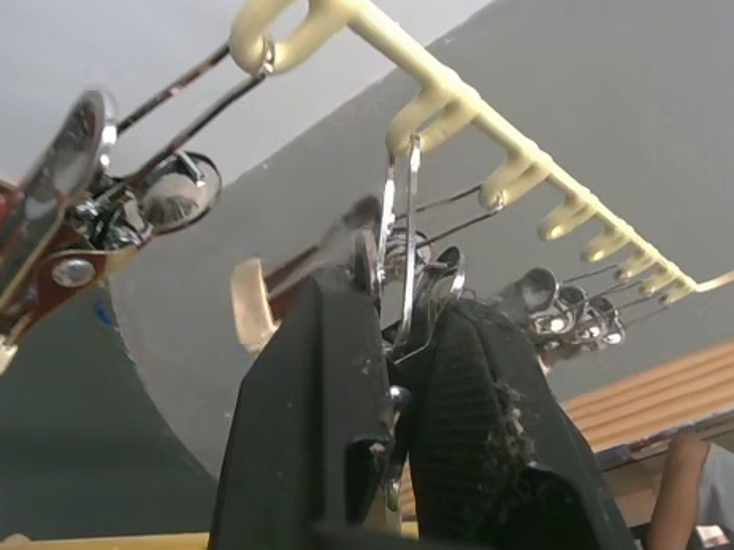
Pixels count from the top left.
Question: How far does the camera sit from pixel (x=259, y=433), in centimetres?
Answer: Close to 6.6 centimetres.

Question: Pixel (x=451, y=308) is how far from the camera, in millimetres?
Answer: 88 millimetres.

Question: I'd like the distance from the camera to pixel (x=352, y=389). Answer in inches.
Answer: It's 2.6 inches away.

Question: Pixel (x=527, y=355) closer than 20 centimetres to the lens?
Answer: yes

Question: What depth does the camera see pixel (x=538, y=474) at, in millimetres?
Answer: Pixel (x=538, y=474) sits about 64 millimetres away.

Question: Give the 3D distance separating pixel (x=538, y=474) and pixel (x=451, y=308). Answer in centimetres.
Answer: ~2.9 centimetres

